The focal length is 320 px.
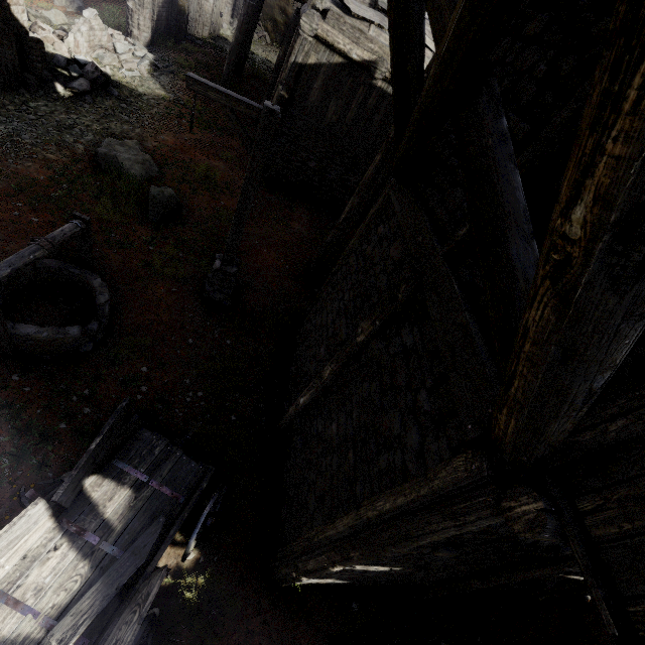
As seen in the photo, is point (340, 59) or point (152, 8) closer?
point (340, 59)

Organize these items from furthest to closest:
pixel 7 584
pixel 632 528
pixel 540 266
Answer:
pixel 7 584
pixel 632 528
pixel 540 266

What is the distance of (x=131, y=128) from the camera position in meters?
11.2

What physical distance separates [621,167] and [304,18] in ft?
40.9

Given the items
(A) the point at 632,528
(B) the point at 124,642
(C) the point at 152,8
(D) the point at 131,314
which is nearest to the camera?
(A) the point at 632,528

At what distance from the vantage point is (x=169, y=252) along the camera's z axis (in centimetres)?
851

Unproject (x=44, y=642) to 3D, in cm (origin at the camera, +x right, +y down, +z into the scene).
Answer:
(-313, 360, 363)

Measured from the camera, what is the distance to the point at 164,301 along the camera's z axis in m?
7.95

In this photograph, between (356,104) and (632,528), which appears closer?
(632,528)

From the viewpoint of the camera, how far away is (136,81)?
1295cm

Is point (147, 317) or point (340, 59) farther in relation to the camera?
point (340, 59)

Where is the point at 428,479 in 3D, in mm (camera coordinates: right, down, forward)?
(950, 1400, 2881)

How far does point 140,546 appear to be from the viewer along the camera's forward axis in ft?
14.5

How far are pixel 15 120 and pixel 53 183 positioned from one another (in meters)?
2.87

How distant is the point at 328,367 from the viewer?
5.60 meters

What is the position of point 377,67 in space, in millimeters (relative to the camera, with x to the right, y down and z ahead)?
(1800, -8374, 10570)

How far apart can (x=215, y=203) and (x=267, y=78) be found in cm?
1380

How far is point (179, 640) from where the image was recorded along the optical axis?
4.66 metres

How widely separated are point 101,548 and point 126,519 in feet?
1.31

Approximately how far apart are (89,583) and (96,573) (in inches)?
4.0

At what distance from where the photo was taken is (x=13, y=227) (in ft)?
24.2

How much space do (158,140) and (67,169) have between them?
356 cm

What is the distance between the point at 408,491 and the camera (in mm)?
3039
